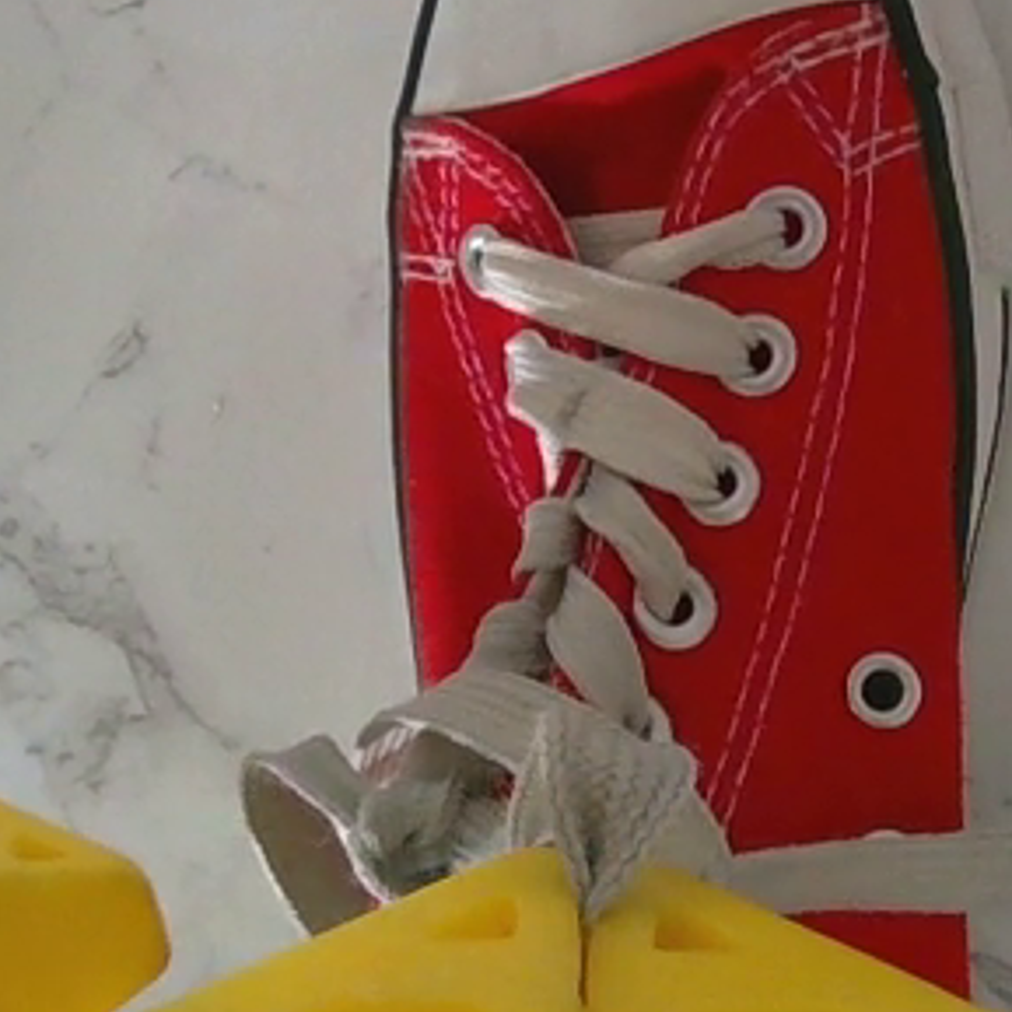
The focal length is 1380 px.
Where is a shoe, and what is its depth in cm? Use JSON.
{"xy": [705, 180], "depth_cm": 16.5}
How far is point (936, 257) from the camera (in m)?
0.161
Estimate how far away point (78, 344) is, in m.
0.272
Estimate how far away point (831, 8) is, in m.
0.162
